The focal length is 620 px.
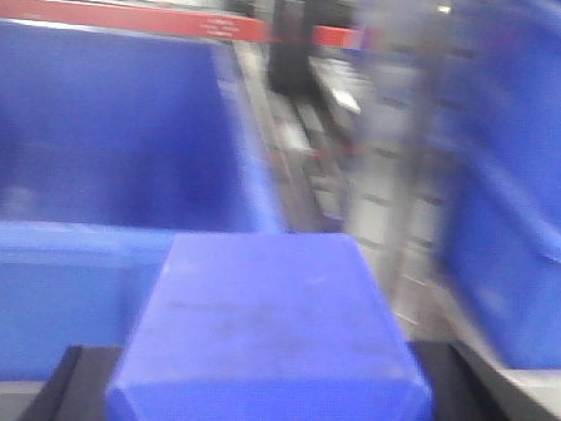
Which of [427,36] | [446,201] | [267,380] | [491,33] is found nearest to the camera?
[267,380]

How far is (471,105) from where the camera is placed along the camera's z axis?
631mm

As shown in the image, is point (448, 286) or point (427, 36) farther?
point (448, 286)

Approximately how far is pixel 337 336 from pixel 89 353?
4.3 cm

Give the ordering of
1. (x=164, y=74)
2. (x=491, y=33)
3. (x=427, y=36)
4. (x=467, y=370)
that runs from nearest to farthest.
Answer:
(x=467, y=370)
(x=427, y=36)
(x=491, y=33)
(x=164, y=74)

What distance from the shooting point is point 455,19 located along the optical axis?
1.817 feet

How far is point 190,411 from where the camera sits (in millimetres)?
70

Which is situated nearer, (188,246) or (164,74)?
(188,246)

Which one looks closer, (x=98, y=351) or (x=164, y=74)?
(x=98, y=351)

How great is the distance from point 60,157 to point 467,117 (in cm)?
56.8

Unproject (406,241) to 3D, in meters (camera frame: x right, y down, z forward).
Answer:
(0.132, 0.032, 0.653)

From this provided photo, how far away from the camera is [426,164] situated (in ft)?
2.031

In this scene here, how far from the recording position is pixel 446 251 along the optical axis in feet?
2.378

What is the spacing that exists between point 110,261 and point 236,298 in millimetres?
371

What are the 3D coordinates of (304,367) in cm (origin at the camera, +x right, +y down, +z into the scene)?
(0.3, 1.9, 7.6)

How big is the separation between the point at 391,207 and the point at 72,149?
0.515 metres

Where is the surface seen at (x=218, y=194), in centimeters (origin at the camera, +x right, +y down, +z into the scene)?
(-7.1, -1.8, 70.3)

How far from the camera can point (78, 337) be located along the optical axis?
0.476 meters

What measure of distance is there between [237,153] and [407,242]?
20.2 centimetres

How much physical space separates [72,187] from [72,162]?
79mm

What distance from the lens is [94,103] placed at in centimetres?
89.5

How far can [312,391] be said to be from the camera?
7.3cm

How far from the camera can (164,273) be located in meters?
0.102
